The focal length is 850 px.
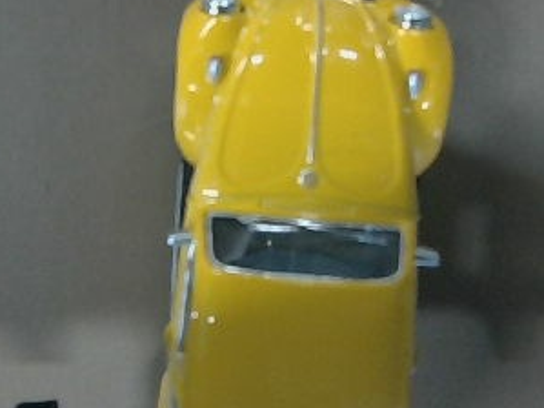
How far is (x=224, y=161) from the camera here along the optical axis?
0.15 meters

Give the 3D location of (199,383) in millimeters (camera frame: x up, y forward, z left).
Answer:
(-32, 155, 13)

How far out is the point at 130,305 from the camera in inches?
7.34

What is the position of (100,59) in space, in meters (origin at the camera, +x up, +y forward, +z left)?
(0.029, 0.169, 0.034)

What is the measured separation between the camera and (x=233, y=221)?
0.495ft

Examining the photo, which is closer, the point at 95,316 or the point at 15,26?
the point at 15,26

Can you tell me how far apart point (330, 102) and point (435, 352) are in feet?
0.22

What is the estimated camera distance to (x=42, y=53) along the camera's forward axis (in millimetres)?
168

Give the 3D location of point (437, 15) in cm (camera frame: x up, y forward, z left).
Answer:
(3.7, 16.3, -3.2)

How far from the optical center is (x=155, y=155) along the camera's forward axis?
0.578ft

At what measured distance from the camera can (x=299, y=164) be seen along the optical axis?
0.492ft

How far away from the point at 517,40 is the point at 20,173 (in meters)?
0.10

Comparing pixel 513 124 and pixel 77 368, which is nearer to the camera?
pixel 513 124

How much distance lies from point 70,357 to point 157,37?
7.4 centimetres

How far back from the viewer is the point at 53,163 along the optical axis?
0.18m

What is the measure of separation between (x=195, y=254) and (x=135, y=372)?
51 mm

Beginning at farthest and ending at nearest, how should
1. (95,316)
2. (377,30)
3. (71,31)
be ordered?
(95,316), (71,31), (377,30)

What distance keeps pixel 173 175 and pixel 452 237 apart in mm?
59

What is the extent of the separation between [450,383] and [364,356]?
0.04 m

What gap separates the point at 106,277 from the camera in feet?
0.60

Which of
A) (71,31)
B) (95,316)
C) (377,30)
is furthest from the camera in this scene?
(95,316)

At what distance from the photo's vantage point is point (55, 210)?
0.18m

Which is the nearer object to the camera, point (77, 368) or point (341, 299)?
point (341, 299)
